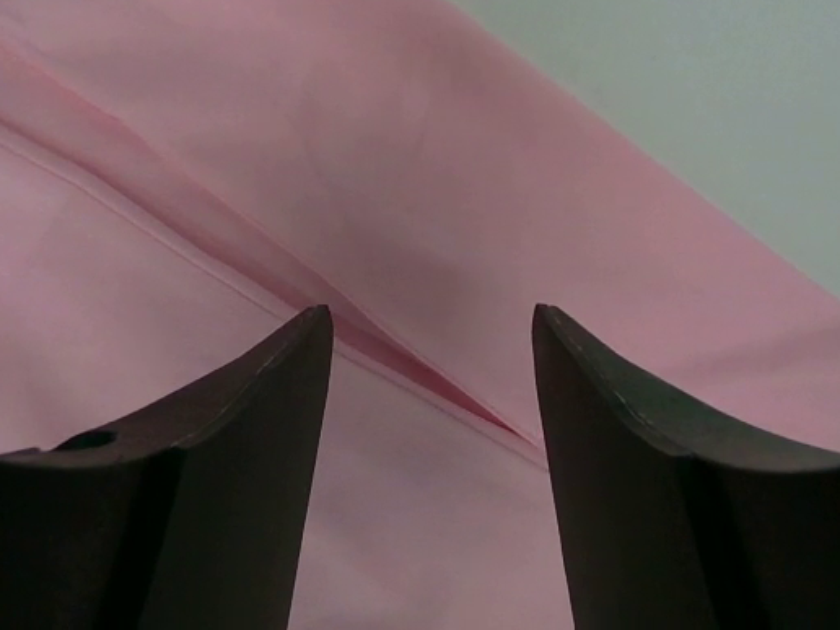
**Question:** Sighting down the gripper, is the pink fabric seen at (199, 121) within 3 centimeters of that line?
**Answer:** No.

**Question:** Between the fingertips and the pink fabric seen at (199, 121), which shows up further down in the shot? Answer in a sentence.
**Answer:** In the shot, the fingertips appear further down.

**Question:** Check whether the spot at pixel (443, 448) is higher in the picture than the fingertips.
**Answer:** No.

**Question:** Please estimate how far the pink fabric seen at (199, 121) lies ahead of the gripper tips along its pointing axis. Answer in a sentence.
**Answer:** Only counting the approach direction, the pink fabric seen at (199, 121) is forward of the fingertip plane by 7.6 centimeters.

